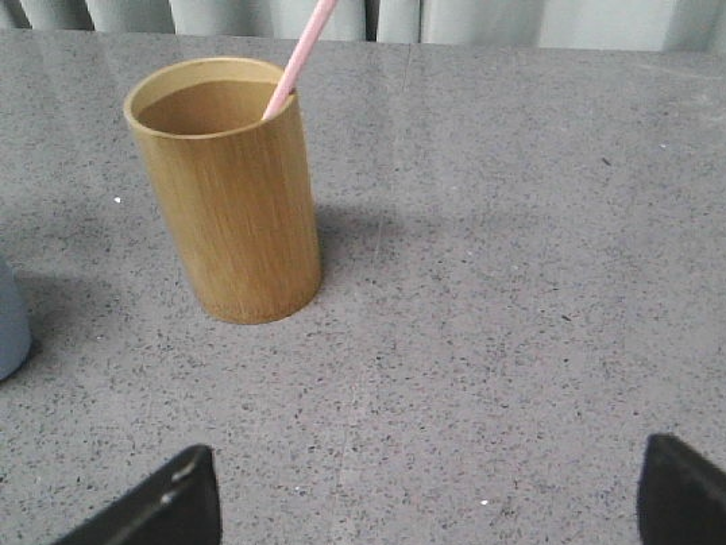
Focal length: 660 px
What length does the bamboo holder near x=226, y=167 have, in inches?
Roughly 5.7 inches.

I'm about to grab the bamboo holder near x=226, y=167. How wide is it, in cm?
I'd say 7.8 centimetres.

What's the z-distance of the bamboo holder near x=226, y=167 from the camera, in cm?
That's 31.1 centimetres.

